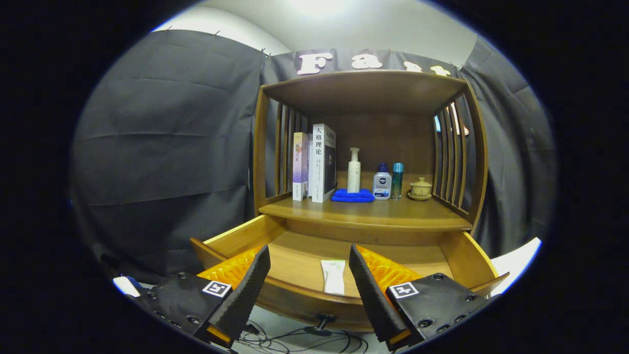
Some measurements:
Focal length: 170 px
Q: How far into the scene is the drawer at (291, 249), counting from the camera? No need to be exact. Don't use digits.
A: three hundred ninety millimetres
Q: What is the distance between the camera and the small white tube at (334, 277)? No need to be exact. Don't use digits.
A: two hundred seventy-four millimetres
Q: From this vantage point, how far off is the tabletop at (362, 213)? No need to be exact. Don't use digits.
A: three hundred eighty-four millimetres
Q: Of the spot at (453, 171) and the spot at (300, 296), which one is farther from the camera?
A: the spot at (453, 171)
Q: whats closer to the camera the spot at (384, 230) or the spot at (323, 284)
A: the spot at (323, 284)
